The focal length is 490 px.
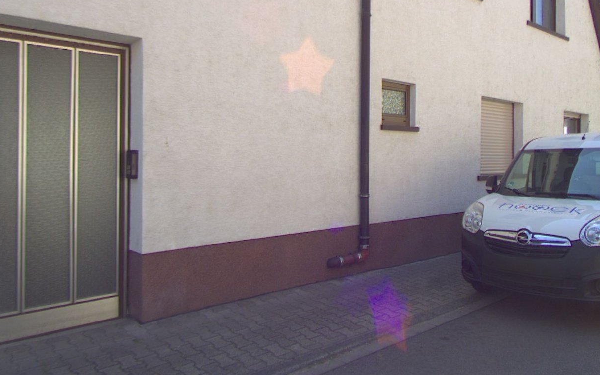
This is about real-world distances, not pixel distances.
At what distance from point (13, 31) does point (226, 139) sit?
2.02 meters

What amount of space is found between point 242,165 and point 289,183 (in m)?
0.68

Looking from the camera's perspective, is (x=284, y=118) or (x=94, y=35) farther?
(x=284, y=118)

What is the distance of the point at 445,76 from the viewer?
7.40 meters

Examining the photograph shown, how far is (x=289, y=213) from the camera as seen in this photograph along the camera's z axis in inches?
219

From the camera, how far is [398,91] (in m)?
7.15

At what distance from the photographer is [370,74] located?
6.16 metres

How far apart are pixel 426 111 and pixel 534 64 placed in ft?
12.2

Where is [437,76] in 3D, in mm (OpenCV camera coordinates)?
(2067, -1608, 7271)

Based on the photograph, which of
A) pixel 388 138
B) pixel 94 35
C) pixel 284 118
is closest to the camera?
pixel 94 35

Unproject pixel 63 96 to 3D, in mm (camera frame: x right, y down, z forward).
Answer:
(-2018, -749, 4173)

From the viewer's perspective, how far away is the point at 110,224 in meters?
4.50

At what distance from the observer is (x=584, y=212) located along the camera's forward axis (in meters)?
4.48

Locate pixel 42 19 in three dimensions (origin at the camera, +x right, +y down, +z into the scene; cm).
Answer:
(-201, -127, 380)

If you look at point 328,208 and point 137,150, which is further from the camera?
point 328,208

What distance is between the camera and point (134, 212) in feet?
14.9

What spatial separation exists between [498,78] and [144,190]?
21.8 feet

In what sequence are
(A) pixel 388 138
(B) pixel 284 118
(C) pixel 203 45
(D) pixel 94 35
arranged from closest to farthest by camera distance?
(D) pixel 94 35
(C) pixel 203 45
(B) pixel 284 118
(A) pixel 388 138

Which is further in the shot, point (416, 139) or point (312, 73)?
point (416, 139)

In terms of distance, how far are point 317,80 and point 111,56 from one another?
2.33m

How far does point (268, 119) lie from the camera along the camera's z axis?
208 inches

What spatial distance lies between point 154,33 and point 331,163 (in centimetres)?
253

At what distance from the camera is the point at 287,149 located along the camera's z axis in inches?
215
